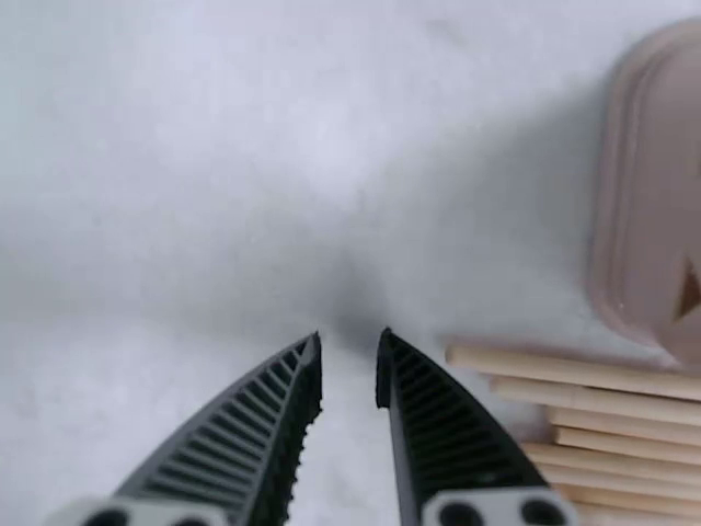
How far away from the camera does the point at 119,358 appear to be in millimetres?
138

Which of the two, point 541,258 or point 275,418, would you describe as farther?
point 541,258

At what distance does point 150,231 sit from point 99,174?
0.02 metres

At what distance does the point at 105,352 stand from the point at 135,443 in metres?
0.03

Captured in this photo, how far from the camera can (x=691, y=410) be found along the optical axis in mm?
125

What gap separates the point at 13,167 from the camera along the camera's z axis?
0.415 ft

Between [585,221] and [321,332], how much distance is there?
0.240 feet

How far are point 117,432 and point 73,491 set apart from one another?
26mm

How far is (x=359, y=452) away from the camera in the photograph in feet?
0.46

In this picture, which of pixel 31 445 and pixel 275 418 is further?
pixel 31 445

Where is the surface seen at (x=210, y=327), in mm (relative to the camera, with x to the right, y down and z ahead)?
(-38, 17, 134)

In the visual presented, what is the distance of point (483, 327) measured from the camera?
0.13m

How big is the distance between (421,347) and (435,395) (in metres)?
0.03

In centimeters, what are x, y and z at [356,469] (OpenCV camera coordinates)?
(0.2, 5.9, 14.3)

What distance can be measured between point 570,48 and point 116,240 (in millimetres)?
121

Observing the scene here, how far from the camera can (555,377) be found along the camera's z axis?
12.6 cm

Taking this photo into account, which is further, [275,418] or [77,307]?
[77,307]

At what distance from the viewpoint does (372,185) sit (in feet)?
0.41

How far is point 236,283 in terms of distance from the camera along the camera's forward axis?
0.429 feet

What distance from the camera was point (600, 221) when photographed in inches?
4.81

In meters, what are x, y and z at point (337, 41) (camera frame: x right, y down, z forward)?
(-0.003, -0.053, 0.117)
